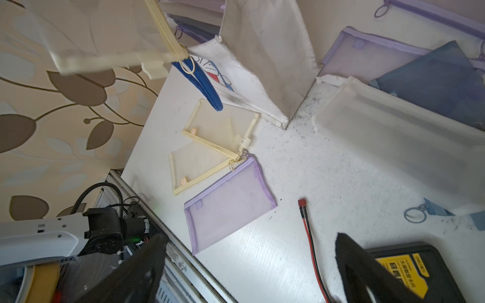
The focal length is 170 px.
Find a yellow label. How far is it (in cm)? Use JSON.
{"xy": [398, 264], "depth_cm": 22.6}
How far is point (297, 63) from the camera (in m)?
0.320
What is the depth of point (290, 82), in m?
0.332
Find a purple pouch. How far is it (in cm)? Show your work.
Pixel: (238, 199)
Edges: (211, 185), (238, 229)
Span in the image = sqrt((238 - 211)**2 + (229 - 185)**2) = 52 px
Real span ~ 11.7 cm
Distance = focal length * real span / span in the image = 170 * 11.7 / 52 = 38.2 cm
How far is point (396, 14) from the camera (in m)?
0.325
